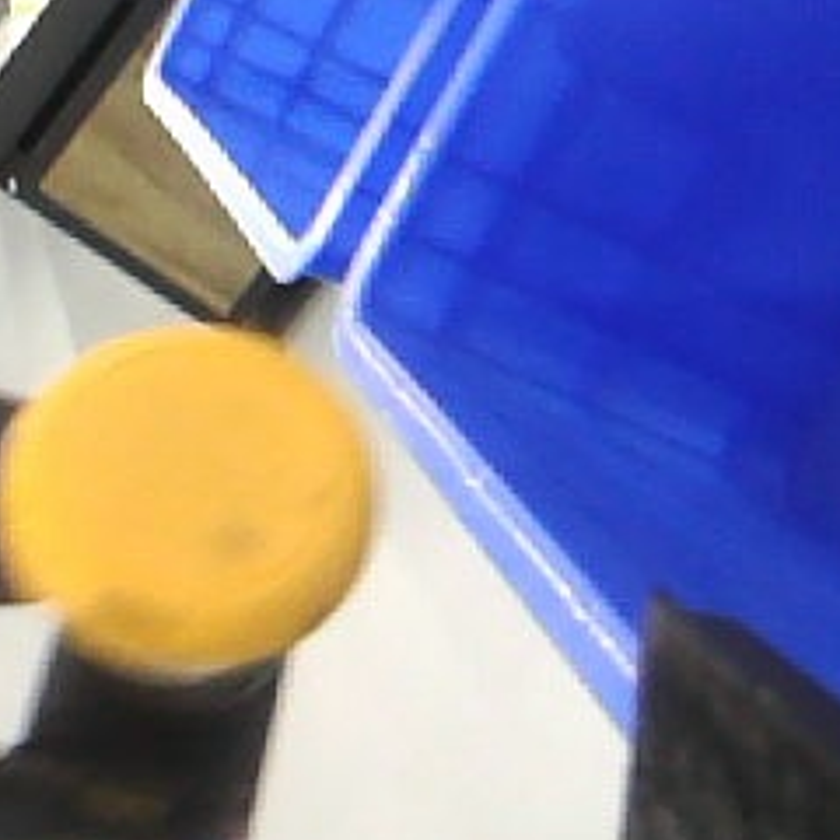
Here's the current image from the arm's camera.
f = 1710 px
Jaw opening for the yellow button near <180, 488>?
Around 3.6 cm.
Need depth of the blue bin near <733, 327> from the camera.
Around 54.6 cm.
